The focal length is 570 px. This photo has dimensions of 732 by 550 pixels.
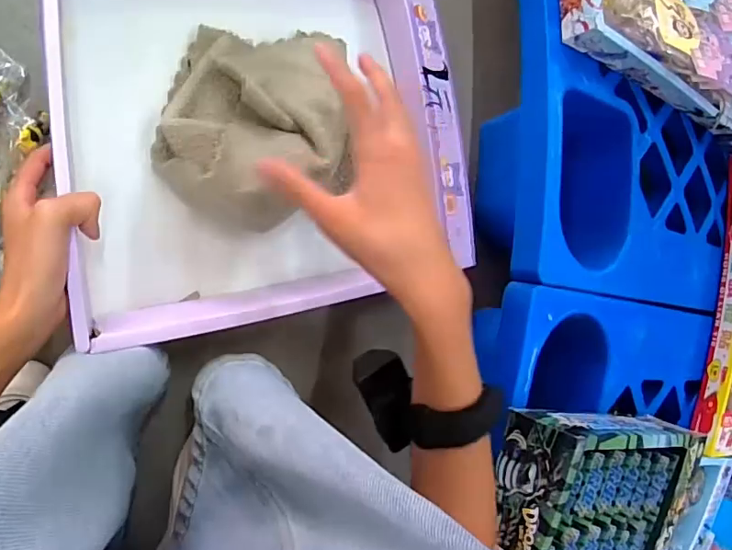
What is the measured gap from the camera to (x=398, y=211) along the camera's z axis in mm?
311

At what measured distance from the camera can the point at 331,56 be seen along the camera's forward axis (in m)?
0.320

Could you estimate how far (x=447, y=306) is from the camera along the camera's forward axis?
12.32 inches

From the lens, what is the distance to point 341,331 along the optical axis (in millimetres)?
500

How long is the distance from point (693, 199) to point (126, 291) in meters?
0.561

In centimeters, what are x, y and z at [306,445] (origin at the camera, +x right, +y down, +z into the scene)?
(-2.4, 7.8, 25.1)

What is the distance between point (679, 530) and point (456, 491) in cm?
41.6

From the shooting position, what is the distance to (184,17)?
376mm

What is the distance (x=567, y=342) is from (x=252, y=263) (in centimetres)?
33.0

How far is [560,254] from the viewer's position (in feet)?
1.457

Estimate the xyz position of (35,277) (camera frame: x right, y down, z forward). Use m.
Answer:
(-0.182, 0.002, 0.276)

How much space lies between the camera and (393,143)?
319 millimetres

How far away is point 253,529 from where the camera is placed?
0.295 metres

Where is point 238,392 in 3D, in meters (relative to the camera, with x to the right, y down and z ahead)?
(-0.074, 0.070, 0.324)

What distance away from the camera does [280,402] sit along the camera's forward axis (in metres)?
0.296

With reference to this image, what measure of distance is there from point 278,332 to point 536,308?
23.2 centimetres

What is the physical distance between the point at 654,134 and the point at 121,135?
0.485m
